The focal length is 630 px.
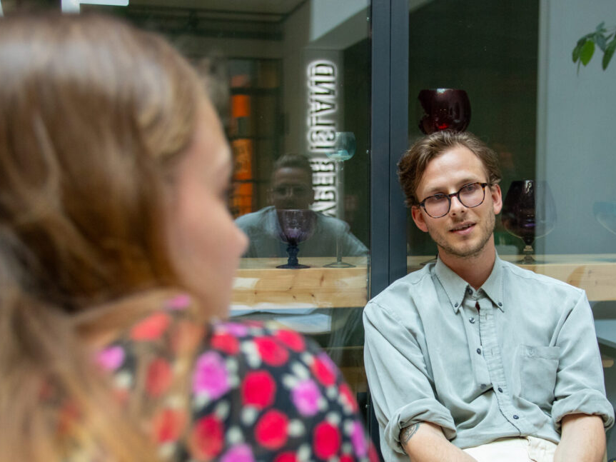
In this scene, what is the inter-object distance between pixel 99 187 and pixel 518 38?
2057mm

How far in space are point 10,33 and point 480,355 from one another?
1430 millimetres

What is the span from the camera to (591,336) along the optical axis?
64.5 inches

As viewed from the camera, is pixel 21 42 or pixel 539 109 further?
pixel 539 109

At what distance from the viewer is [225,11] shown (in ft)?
6.50

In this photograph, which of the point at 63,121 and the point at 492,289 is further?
the point at 492,289

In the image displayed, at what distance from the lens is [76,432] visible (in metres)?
0.43

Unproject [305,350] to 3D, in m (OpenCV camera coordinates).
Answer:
(0.00, 0.10, 0.55)

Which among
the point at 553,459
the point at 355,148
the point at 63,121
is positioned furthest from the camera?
the point at 355,148

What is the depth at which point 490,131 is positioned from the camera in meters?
2.19

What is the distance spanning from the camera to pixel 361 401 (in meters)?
2.11

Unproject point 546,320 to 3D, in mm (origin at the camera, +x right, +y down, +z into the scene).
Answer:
(627, 236, 1668)

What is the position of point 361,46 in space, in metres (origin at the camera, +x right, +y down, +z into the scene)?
(0.17, -0.60, 2.04)

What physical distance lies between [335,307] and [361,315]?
95 millimetres

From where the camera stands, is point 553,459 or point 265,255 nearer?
point 553,459

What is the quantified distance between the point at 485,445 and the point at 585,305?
46 centimetres

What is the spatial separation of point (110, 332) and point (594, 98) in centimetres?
224

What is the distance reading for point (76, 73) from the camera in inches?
18.4

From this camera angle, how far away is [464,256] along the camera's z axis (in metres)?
1.71

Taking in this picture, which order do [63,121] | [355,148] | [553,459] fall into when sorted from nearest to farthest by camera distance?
[63,121]
[553,459]
[355,148]

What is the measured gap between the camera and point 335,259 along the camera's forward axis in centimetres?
210

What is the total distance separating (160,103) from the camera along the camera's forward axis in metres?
0.49

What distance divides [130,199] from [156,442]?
18 cm
